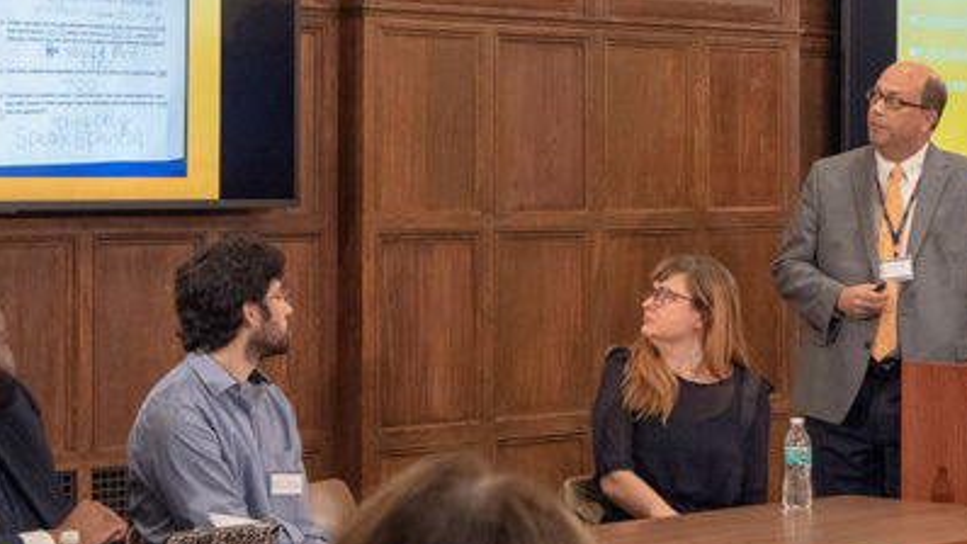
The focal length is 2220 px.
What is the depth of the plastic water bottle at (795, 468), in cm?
538.3
